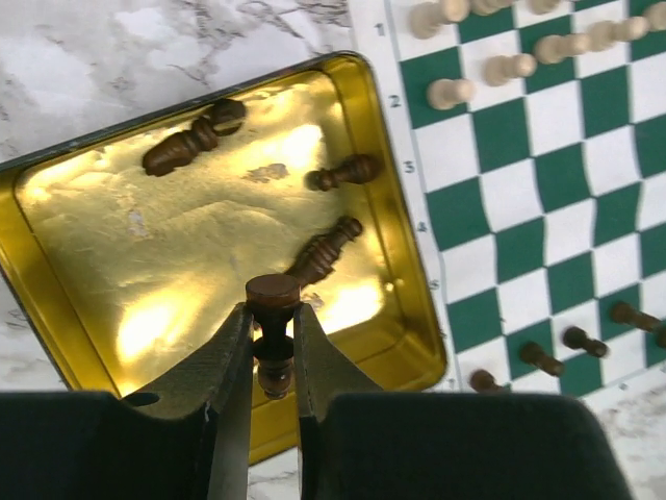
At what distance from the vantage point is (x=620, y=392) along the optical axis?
13.93 inches

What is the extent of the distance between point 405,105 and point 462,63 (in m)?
0.04

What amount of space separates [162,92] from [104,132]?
5.9cm

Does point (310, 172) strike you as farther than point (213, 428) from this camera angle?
Yes

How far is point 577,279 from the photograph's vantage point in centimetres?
31.7

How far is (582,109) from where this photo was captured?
0.29 meters

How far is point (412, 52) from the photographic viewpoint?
0.816 feet

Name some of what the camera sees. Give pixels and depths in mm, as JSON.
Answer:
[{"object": "gold tin", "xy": [59, 281], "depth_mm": 217}]

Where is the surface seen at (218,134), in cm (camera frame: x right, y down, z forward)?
(-5.8, -5.7, 22.1)

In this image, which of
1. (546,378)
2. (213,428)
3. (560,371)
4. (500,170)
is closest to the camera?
(213,428)

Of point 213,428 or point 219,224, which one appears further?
point 219,224

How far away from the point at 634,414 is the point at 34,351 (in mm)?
422

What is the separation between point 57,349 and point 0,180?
7.5 cm

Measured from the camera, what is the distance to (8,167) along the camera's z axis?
15.8cm

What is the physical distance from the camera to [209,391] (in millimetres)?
75

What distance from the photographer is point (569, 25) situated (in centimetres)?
27.3

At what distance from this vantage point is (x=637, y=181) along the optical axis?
312 millimetres

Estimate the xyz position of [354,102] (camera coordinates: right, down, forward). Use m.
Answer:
(0.010, -0.074, 0.231)
